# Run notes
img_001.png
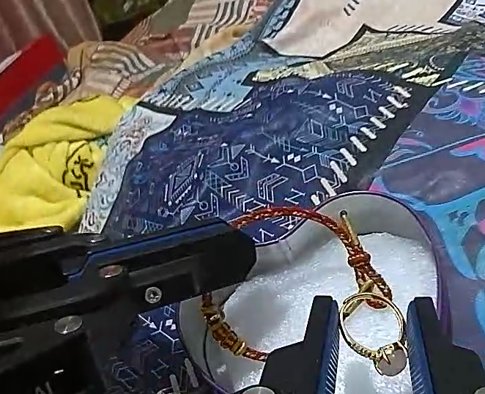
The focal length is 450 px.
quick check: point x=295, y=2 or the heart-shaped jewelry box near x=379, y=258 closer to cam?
The heart-shaped jewelry box near x=379, y=258.
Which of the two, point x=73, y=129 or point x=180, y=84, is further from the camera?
Point x=73, y=129 is the more distant one.
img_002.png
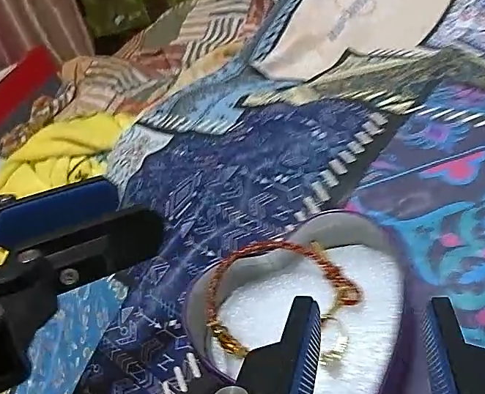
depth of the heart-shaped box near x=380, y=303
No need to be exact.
Estimated at 18 cm.
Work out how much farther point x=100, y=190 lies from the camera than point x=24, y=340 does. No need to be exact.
It's 8 cm farther away.
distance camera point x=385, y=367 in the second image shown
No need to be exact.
Estimated at 15 cm.
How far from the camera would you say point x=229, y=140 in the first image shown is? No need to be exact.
26 cm, roughly.
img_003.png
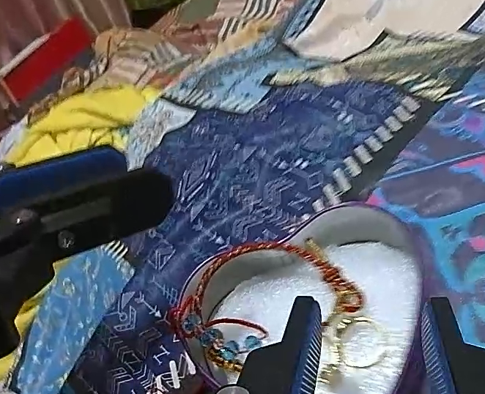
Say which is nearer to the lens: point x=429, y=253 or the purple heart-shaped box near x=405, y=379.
Pretty sure it's the purple heart-shaped box near x=405, y=379.
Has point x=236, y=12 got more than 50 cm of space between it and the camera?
yes
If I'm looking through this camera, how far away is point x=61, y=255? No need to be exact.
It's roughly 12 cm from the lens.
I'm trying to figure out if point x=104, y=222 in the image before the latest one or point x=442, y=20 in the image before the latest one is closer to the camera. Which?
It's point x=104, y=222 in the image before the latest one.
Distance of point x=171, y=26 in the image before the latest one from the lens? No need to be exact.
Point x=171, y=26 in the image before the latest one sits about 111 cm away.
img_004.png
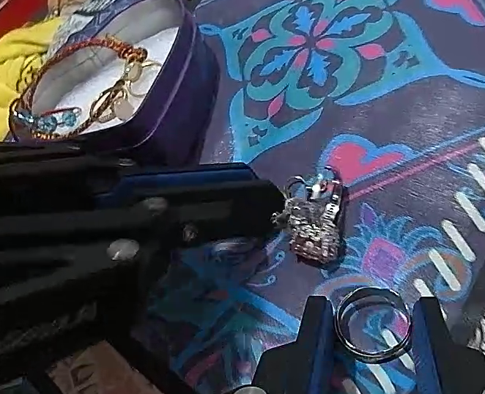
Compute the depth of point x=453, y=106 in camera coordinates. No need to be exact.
Roughly 14 cm.
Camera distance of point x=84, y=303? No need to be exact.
That's 9 cm.
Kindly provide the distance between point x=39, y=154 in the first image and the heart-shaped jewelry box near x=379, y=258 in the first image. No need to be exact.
It's about 43 cm.
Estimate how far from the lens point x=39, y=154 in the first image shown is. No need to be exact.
The camera is 48 cm from point x=39, y=154 in the first image shown.
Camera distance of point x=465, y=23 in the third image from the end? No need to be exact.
Depth: 47 cm.
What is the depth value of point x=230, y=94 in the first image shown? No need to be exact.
Close to 36 cm.
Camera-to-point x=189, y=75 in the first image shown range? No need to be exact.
Estimated at 42 cm.
